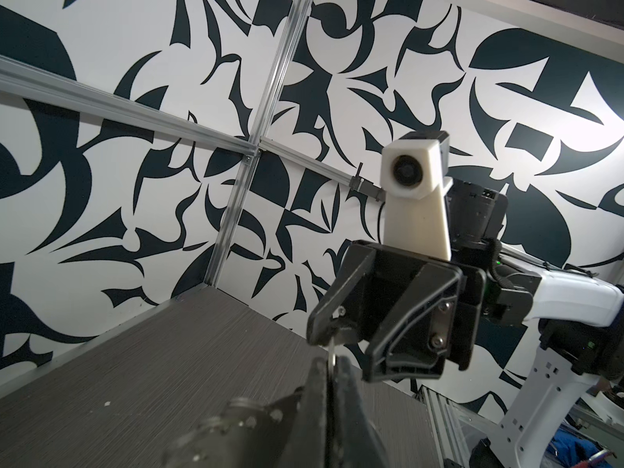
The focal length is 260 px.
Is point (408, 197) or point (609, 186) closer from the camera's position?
point (408, 197)

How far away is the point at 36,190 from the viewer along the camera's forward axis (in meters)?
0.375

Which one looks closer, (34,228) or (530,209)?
(34,228)

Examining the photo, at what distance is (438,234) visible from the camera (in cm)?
17.6

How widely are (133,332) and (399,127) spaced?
78.0cm

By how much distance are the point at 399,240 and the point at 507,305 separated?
14.3 centimetres

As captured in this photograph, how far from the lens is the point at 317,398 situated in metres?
0.073

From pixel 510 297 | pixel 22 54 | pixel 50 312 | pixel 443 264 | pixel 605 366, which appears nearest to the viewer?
pixel 443 264

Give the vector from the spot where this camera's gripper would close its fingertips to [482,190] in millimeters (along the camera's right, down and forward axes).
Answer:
(144, -83, 122)

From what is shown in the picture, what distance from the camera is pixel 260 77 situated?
704mm

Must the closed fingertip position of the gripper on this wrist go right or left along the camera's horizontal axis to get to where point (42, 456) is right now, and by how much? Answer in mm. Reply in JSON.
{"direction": "left", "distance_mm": 343}

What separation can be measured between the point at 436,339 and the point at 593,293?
323mm

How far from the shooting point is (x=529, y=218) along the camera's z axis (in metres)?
0.647

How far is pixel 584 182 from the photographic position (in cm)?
60.5

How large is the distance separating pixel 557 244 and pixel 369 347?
80.3cm

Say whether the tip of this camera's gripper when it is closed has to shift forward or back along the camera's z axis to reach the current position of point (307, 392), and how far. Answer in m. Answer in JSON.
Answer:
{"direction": "back", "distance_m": 0.020}

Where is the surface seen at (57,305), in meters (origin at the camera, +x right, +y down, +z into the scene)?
(-0.420, 0.110, 0.469)

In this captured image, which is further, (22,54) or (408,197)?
(22,54)

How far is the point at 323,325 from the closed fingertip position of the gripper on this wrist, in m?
0.045

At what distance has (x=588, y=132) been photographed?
588 millimetres

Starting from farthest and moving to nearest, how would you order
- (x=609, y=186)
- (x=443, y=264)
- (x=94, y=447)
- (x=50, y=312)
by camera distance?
1. (x=609, y=186)
2. (x=50, y=312)
3. (x=94, y=447)
4. (x=443, y=264)

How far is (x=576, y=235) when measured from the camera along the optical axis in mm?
626

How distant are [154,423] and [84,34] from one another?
1.718ft

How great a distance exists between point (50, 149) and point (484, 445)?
2.585 feet

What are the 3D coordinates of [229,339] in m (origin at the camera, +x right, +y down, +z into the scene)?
(-0.198, 0.239, 0.664)

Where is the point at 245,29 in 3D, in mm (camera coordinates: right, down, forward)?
(-146, -429, 580)

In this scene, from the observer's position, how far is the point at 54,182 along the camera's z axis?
38.8cm
